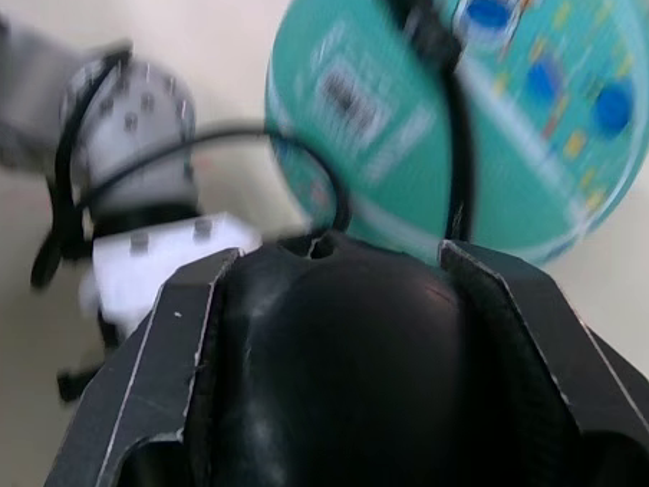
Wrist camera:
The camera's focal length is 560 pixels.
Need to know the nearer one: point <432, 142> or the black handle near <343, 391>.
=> The black handle near <343, 391>, I think.
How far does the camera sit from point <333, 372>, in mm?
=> Around 67 millimeters.
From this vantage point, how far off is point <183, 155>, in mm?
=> About 232 millimeters from the camera.
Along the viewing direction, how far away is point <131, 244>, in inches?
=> It's about 8.2 inches away.
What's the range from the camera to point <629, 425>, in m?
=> The depth is 0.061 meters.
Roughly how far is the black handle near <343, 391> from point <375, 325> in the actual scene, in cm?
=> Just about 0.9 centimeters.
